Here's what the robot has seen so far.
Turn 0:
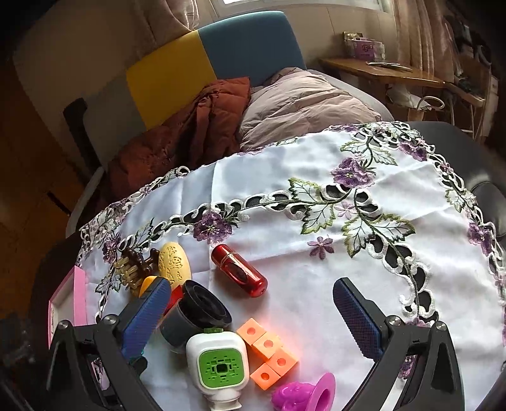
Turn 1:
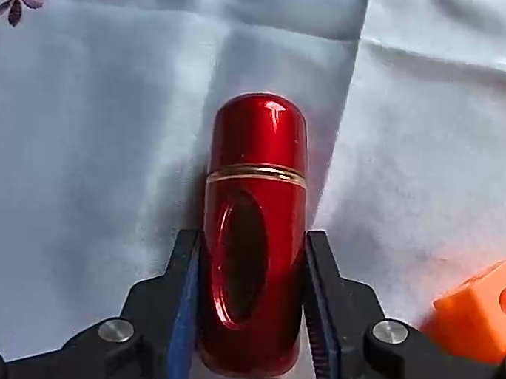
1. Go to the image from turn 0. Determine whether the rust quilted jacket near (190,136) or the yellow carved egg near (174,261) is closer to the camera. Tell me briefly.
Going with the yellow carved egg.
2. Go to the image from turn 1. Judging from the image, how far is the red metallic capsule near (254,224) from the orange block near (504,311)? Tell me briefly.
Straight line: 0.07 m.
